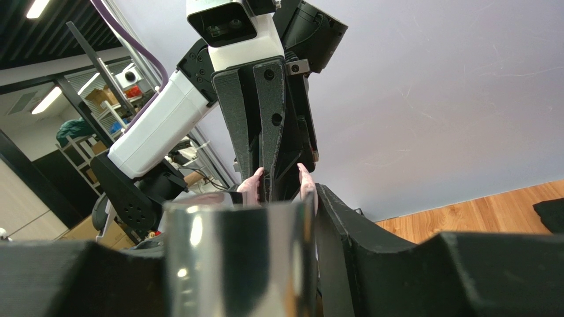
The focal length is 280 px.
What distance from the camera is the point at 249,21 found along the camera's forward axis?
0.614ft

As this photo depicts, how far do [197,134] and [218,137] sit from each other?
0.188ft

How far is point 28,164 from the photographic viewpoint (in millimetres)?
3251

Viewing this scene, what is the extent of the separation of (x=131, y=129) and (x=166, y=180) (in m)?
0.11

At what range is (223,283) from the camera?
0.06 meters

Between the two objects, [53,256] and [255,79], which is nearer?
[53,256]

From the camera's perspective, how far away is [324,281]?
96 mm

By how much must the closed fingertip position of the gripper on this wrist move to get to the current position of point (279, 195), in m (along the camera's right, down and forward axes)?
(0.001, 0.009, 0.043)

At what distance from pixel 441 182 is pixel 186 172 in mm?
636

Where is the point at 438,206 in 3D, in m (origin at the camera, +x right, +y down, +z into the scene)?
(0.361, 0.110, 0.638)

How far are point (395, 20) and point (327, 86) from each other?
0.17m

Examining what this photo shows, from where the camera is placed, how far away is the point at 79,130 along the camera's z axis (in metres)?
3.92

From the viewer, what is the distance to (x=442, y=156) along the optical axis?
0.59 metres

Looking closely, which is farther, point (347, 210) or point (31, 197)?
point (31, 197)

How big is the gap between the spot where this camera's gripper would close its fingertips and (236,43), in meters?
0.11

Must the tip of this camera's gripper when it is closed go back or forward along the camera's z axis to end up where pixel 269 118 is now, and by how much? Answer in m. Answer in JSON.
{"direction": "forward", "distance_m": 0.048}

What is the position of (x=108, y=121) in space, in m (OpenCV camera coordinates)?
(-2.408, -0.513, 3.993)

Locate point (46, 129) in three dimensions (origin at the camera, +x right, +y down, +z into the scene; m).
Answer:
(-2.915, -0.350, 3.534)

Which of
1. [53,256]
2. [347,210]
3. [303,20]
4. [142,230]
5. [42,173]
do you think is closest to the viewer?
[53,256]

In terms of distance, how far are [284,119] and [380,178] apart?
525 mm

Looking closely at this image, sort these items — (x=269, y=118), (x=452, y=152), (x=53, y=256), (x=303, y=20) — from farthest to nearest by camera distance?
(x=452, y=152) > (x=303, y=20) > (x=269, y=118) > (x=53, y=256)

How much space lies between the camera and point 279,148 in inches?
8.43

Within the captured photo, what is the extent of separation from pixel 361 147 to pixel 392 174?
0.310 feet

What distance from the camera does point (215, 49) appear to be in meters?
0.20

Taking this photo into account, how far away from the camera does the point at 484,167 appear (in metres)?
0.57

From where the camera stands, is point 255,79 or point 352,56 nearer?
point 255,79

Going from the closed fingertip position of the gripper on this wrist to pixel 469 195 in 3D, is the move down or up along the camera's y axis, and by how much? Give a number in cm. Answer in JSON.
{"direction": "down", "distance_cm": 6.4}
